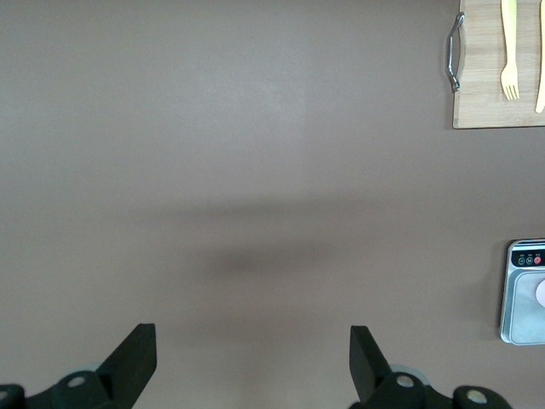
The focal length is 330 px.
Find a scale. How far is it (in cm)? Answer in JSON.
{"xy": [523, 310], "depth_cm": 59.5}
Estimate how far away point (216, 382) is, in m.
0.633
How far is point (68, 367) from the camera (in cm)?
61.5
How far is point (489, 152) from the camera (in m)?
0.567
